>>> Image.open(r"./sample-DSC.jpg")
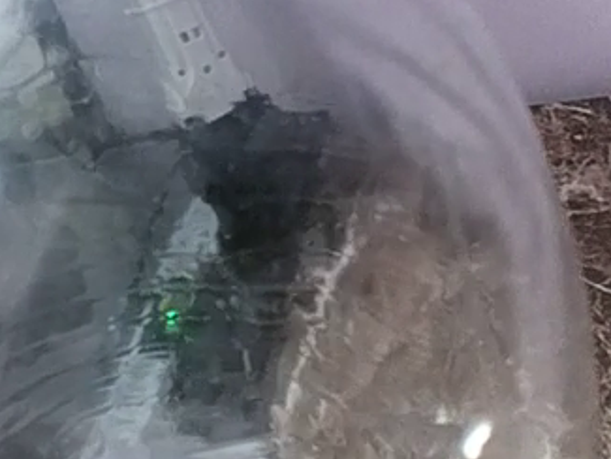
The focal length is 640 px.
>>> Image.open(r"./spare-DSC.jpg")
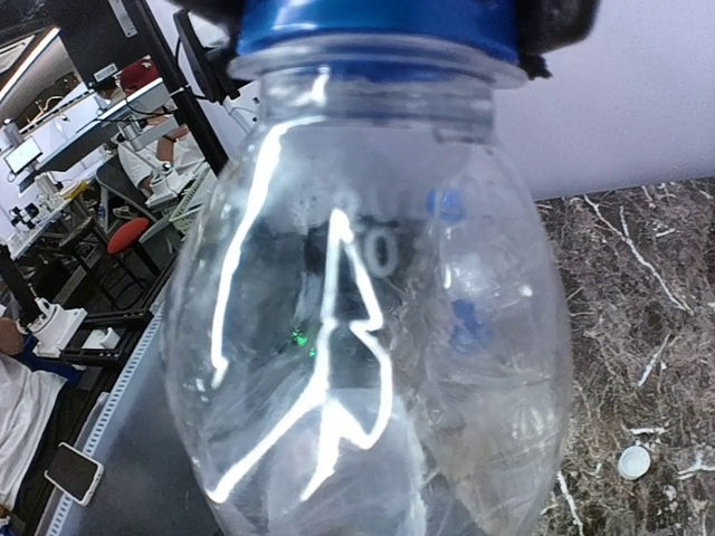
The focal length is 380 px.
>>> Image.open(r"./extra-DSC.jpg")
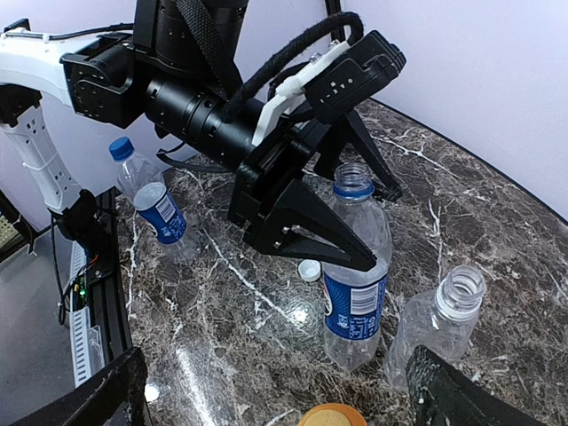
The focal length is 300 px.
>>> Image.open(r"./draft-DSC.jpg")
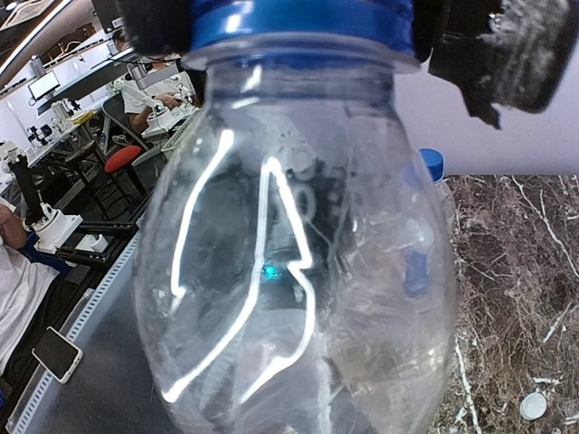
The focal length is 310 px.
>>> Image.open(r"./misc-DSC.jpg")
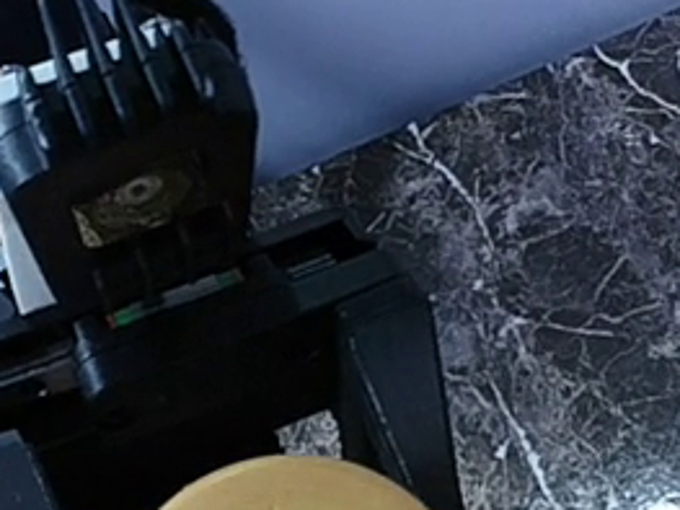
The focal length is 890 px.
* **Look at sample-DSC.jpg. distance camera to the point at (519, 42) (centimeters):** 63.2
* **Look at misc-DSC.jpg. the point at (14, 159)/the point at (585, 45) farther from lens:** point at (585, 45)
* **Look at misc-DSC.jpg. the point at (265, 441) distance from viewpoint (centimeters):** 20.0
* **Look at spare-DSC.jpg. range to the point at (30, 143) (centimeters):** 225.6
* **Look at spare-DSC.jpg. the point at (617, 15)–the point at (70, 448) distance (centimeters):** 115.6
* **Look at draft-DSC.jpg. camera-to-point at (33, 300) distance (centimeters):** 68.6
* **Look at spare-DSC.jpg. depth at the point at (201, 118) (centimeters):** 63.8
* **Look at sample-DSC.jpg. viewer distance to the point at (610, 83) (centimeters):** 64.4
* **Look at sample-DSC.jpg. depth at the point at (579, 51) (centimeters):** 62.7
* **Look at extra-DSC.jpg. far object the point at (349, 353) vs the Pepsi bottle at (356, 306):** point at (349, 353)
